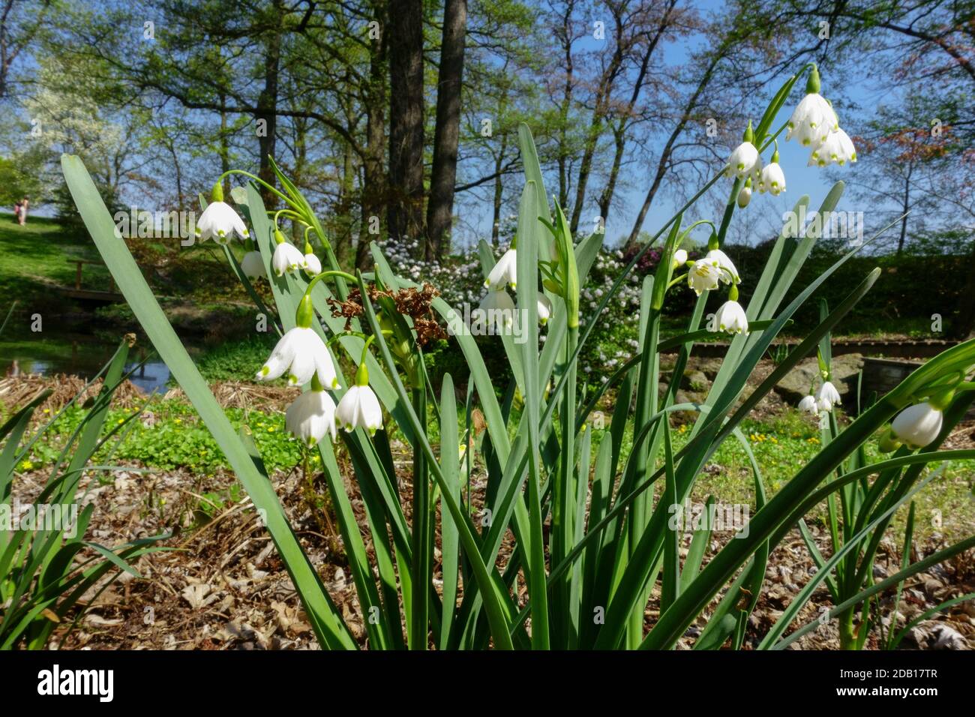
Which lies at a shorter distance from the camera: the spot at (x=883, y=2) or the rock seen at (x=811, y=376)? the rock seen at (x=811, y=376)
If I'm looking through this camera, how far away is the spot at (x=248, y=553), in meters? 2.252 meters
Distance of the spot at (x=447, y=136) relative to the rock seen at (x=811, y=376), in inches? 155.6 inches
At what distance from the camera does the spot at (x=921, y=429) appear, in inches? 49.8 inches
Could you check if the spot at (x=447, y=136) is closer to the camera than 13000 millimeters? yes
